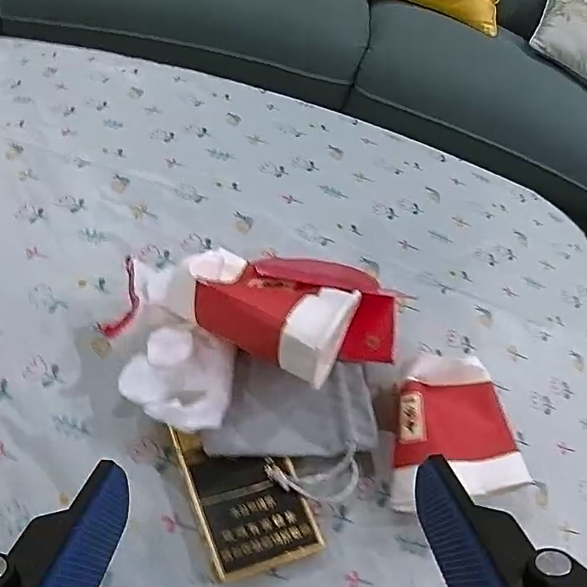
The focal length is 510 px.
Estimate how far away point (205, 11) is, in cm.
74.6
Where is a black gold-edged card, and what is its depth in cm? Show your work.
Position in the image: (259, 519)
Opposite edges: (191, 510), (294, 475)
Span in pixels = sqrt((294 - 191)^2 + (510 - 475)^2) = 109 px
True span: about 5.3 cm
Distance = focal length * true span / span in pixels = 510 * 5.3 / 109 = 24.8 cm
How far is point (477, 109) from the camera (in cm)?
78.9
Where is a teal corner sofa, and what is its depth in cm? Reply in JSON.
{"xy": [185, 7], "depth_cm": 74.1}
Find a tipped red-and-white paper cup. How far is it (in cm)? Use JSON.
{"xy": [457, 433], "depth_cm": 26.1}
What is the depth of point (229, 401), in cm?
24.8
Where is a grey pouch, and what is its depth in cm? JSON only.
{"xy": [292, 424], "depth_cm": 26.0}
